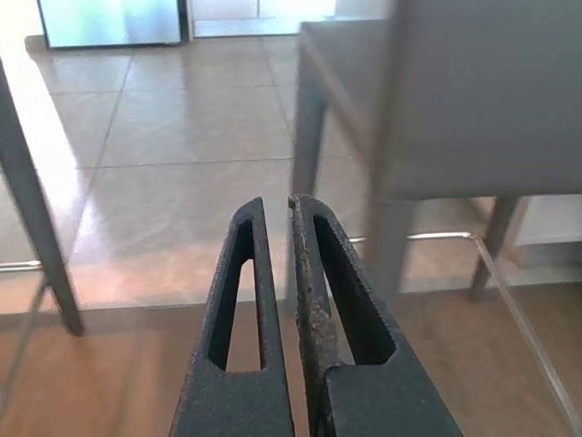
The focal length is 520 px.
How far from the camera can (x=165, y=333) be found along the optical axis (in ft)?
3.229

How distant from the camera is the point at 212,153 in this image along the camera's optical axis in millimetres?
1563

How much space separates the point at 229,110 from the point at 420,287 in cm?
99.2

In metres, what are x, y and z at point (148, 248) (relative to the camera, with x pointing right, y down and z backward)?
(-0.332, 0.072, -1.186)

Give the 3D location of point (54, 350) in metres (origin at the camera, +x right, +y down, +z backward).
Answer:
(-0.444, 0.249, -0.938)

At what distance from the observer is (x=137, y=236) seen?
1.224 m

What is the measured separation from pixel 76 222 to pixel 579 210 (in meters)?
1.109

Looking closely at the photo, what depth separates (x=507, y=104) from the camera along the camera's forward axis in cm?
42.0

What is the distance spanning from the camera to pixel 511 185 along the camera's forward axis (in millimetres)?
464

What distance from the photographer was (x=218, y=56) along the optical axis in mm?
2244

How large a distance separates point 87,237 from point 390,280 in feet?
2.964

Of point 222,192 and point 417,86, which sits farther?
point 222,192

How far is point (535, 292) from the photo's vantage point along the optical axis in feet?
3.658

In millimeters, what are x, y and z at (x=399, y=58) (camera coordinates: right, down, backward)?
(79, -117, -396)

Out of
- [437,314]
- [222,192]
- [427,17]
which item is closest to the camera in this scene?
[427,17]

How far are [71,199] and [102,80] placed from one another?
32.52 inches

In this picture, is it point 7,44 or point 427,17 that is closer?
point 427,17

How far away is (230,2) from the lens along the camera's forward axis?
242.5 cm

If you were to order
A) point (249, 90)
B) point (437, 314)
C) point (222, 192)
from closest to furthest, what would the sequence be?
point (437, 314) < point (222, 192) < point (249, 90)

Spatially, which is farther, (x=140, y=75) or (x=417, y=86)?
(x=140, y=75)

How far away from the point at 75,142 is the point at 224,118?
19.30 inches

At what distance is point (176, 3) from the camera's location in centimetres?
229.9

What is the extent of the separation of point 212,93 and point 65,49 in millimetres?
868
